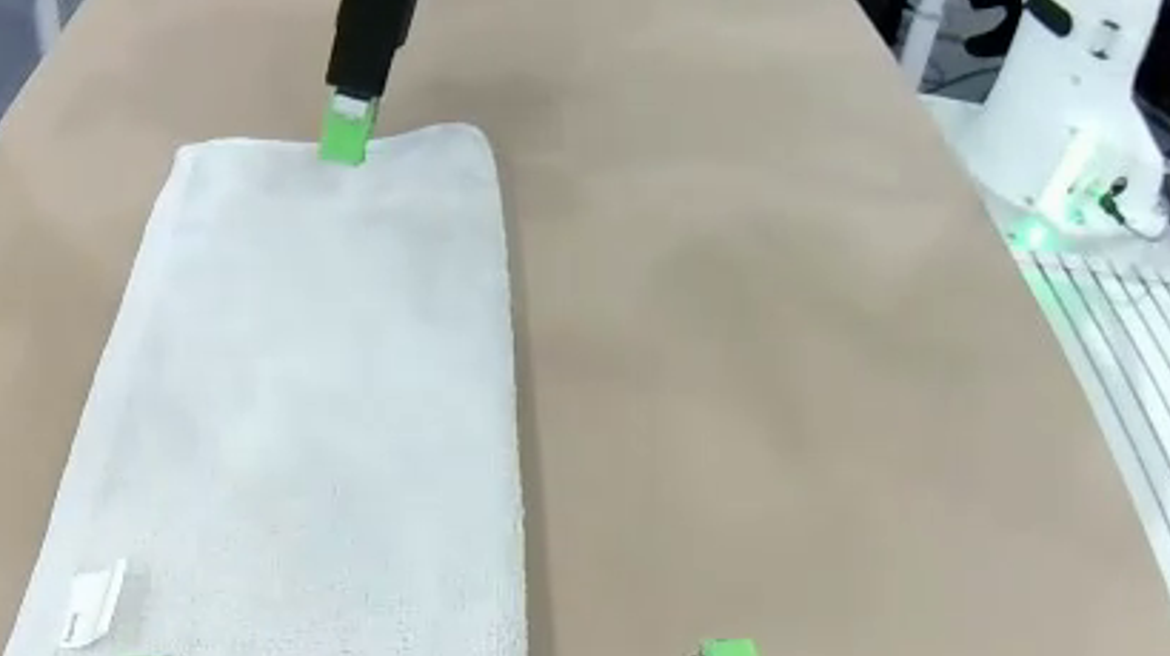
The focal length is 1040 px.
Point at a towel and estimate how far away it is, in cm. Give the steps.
Pixel: (315, 446)
Endpoints: (73, 443), (518, 461)
Size in the image = √((518 - 73)² + (461 - 443)²) = 445 px
Actual size ≈ 18.0 cm
Distance = focal length × actual size / size in the image = 1040 × 18.0 / 445 = 42.1 cm
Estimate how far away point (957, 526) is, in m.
0.394
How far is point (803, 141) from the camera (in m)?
0.593
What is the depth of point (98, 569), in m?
0.364
